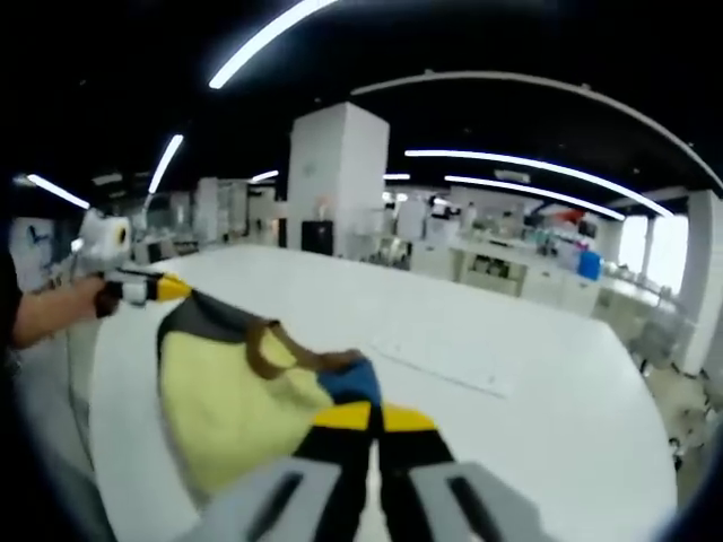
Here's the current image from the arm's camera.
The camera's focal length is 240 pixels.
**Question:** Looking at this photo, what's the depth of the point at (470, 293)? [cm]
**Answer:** 86.0 cm

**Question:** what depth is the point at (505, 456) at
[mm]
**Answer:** 223 mm

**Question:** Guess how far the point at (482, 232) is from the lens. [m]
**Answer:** 4.807 m

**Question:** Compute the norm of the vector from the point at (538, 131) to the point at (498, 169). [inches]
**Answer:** 108.5 in

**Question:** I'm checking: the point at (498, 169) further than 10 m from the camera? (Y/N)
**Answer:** N

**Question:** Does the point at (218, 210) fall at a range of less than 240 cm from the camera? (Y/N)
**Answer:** N

